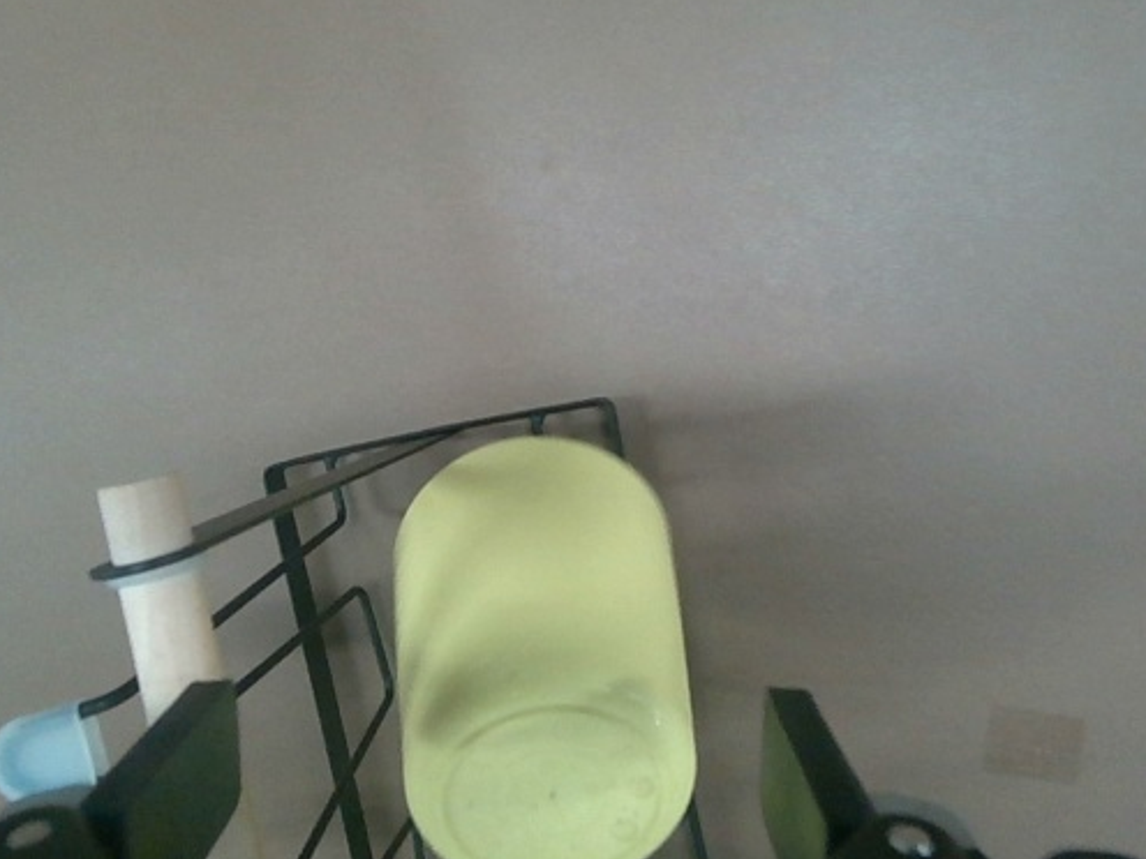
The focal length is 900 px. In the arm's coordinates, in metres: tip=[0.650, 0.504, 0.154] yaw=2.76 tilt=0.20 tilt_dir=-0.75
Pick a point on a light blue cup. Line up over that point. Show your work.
Light blue cup: pixel (49, 749)
Going straight down, the gripper lands at: (510, 704)
Offset right in the picture ≈ -0.098 m
Offset up in the picture ≈ -0.017 m
Picture right, in the arm's axes = (cos(yaw), sin(yaw)) = (cos(2.76), sin(2.76)) = (-0.928, 0.372)
Picture up, in the arm's axes = (-sin(yaw), cos(yaw)) = (-0.372, -0.928)
Move = offset right × picture right + offset up × picture up = -0.098 × (-0.928, 0.372) + (-0.017) × (-0.372, -0.928) = (0.097, -0.021) m
New position = tip + move = (0.650, 0.504) + (0.097, -0.021) = (0.747, 0.483) m
Distance to move = √(0.097² + (-0.021)²) = 0.099 m
Lined up before moving (within 0.02 m)? 0.099 ≥ 0.02, so no
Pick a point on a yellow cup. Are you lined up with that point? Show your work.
Yellow cup: pixel (544, 684)
Going straight down, the gripper lands at: (510, 704)
Offset right in the picture ≈ 0.006 m
Offset up in the picture ≈ 0.003 m
Picture right, in the arm's axes = (cos(yaw), sin(yaw)) = (cos(2.76), sin(2.76)) = (-0.928, 0.372)
Picture up, in the arm's axes = (-sin(yaw), cos(yaw)) = (-0.372, -0.928)
Move = offset right × picture right + offset up × picture up = 0.006 × (-0.928, 0.372) + 0.003 × (-0.372, -0.928) = (-0.007, -0.001) m
New position = tip + move = (0.650, 0.504) + (-0.007, -0.001) = (0.643, 0.503) m
Distance to move = √((-0.007)² + (-0.001)²) = 0.007 m
Lined up (within 0.02 m)? 0.007 < 0.02, so yes
